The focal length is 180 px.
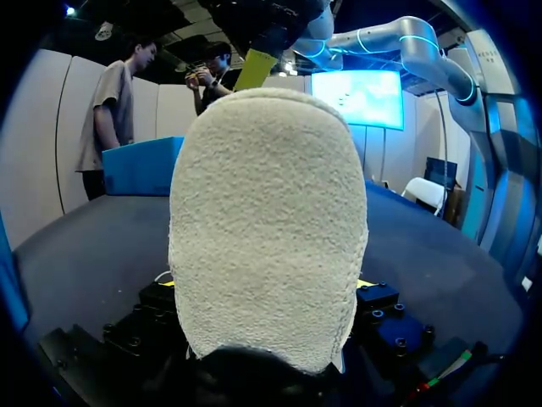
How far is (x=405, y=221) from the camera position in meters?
0.276

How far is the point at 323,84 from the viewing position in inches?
65.05

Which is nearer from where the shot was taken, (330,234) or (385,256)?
(330,234)

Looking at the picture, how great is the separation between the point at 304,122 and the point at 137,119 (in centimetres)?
257.6

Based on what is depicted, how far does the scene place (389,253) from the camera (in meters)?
0.181

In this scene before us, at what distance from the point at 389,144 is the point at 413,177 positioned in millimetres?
634

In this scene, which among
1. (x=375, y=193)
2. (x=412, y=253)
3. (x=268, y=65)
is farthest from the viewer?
(x=375, y=193)

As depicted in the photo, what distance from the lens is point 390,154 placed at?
73.40 inches

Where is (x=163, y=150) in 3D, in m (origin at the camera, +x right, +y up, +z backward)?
(-0.242, 0.131, -0.346)

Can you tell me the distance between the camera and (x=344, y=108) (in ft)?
5.282

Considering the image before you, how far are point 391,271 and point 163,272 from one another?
233 millimetres

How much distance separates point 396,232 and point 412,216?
13.1 centimetres

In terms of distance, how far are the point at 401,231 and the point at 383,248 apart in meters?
0.090

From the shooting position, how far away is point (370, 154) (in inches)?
75.65

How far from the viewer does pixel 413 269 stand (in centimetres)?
14.7

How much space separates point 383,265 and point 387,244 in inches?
2.22

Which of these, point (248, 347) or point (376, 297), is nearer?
point (248, 347)

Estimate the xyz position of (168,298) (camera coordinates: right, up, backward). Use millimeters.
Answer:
(-45, -40, -64)

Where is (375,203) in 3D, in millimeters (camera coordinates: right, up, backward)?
(253, 9, -375)

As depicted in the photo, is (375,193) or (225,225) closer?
(225,225)

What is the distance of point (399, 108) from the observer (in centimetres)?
120.1

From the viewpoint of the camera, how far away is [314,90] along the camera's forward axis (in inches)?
69.33

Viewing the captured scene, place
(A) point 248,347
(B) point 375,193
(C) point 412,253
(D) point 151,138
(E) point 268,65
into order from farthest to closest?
1. (D) point 151,138
2. (B) point 375,193
3. (C) point 412,253
4. (E) point 268,65
5. (A) point 248,347
